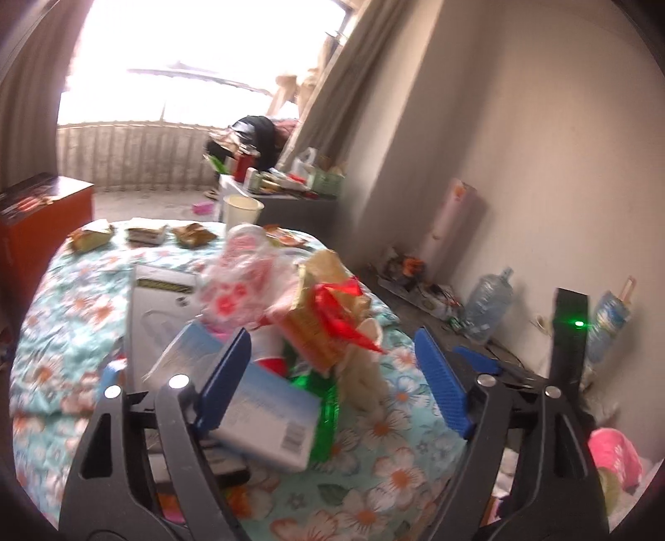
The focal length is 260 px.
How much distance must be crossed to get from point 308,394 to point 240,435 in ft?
0.261

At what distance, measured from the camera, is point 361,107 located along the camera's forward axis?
4.477ft

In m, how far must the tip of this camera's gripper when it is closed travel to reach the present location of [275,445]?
0.114

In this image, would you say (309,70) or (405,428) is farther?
(309,70)

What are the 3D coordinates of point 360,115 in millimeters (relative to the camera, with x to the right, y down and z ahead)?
(161, -920, 1378)

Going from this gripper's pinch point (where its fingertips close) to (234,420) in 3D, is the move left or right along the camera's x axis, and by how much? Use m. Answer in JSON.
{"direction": "left", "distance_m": 0.073}

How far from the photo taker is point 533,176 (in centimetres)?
118.8

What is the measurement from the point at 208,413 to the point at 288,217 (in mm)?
1242

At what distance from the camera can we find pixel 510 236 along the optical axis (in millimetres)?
1367

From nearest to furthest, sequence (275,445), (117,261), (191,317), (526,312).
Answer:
1. (275,445)
2. (191,317)
3. (117,261)
4. (526,312)

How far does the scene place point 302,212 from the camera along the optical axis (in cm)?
130.7

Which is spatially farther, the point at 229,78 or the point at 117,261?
the point at 229,78

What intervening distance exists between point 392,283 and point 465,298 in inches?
23.01

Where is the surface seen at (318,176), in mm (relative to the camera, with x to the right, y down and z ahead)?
(-84, -481, 1335)

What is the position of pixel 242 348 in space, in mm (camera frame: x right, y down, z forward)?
(-42, 38, 107)

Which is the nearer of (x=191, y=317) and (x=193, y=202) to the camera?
(x=191, y=317)

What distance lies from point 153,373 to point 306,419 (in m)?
0.130

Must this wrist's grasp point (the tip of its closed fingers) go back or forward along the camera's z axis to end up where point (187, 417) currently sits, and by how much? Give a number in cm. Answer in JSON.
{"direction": "back", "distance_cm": 7.2}

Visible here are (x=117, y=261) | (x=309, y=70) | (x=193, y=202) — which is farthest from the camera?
(x=193, y=202)

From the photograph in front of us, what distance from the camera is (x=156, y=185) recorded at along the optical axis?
178.3 centimetres

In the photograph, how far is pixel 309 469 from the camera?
0.623 ft

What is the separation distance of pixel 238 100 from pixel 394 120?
149.0 cm

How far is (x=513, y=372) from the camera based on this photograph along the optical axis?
202 mm

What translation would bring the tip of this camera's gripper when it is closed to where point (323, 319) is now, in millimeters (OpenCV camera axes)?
(-11, 20, 123)

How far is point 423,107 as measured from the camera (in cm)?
125.0

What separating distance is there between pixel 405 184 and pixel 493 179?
617 mm

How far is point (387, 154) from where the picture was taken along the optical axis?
4.267 feet
